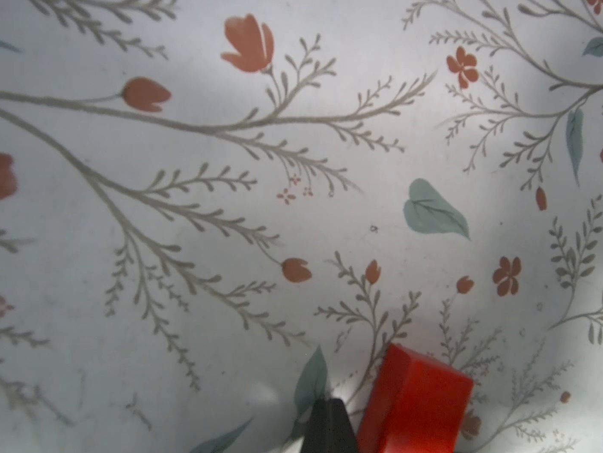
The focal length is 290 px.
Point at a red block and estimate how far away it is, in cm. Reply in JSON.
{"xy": [416, 408], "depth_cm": 9.1}
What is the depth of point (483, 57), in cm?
11.4
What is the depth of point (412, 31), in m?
0.103
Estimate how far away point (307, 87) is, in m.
0.092
